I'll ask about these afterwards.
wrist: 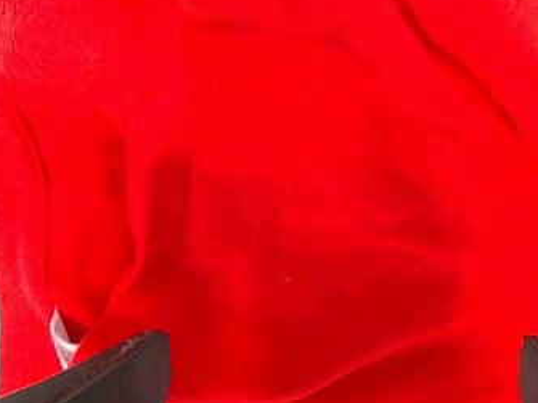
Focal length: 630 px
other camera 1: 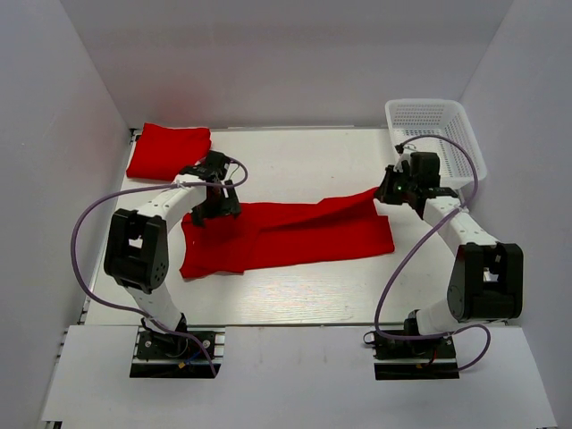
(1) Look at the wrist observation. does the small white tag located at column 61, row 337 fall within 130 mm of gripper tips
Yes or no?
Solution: yes
